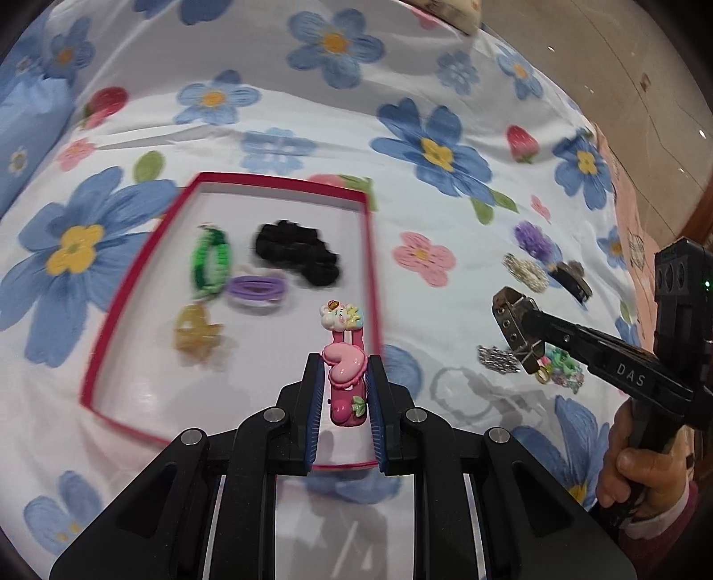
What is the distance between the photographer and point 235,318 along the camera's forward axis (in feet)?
0.70

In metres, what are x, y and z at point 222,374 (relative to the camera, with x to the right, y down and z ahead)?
(-0.089, 0.059, 0.182)

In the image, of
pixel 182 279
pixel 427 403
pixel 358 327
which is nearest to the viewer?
pixel 358 327

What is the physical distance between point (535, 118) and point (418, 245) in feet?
1.98

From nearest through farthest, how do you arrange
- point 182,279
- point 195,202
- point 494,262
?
point 182,279
point 195,202
point 494,262

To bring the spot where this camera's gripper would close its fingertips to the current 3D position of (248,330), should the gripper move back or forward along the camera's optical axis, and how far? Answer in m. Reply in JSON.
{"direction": "forward", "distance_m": 0.078}

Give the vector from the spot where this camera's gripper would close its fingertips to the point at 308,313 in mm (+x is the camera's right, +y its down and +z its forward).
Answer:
(-30, -18, 102)

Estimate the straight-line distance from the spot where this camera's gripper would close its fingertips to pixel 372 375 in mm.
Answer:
29

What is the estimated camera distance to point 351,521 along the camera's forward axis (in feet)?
0.41

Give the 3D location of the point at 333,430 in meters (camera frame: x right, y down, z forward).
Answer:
(-0.007, 0.094, 0.174)

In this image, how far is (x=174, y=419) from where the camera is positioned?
152 mm

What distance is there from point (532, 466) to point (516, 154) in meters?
0.73

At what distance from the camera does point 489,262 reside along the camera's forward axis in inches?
13.22

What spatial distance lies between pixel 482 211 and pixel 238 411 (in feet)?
1.45

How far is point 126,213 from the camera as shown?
0.24 m

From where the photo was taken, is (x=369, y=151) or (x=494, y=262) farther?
(x=369, y=151)

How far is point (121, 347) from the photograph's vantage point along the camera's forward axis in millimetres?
165

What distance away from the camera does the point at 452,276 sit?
302 mm

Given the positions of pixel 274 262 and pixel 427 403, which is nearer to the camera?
pixel 427 403

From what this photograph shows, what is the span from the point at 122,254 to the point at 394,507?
1.058 ft

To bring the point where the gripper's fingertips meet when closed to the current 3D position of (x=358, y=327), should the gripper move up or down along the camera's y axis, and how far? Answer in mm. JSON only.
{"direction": "up", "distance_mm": 18}

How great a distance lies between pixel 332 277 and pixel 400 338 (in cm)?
8.2

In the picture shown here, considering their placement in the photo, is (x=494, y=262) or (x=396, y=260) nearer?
(x=396, y=260)

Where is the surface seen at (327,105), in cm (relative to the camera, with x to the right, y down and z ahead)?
(-3.0, -34.1, 41.4)

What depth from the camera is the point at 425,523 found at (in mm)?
40

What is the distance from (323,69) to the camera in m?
0.36

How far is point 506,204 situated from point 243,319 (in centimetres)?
53.9
